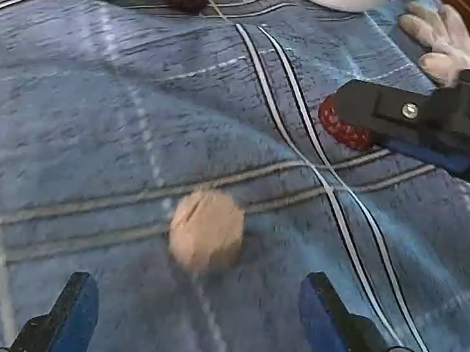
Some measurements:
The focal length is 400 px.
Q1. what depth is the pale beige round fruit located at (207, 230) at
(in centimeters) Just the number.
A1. 13.7

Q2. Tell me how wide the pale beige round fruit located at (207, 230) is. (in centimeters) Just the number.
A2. 2.7

